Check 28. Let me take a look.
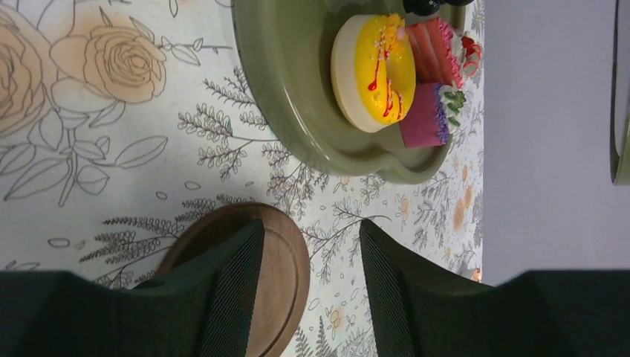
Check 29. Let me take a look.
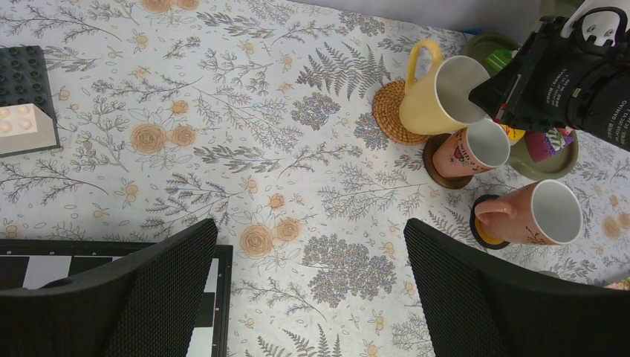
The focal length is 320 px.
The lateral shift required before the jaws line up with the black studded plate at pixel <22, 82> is 333 millimetres to the left.
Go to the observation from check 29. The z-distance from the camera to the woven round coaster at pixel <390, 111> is 484 millimetres.
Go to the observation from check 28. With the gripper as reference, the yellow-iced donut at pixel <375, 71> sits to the right.
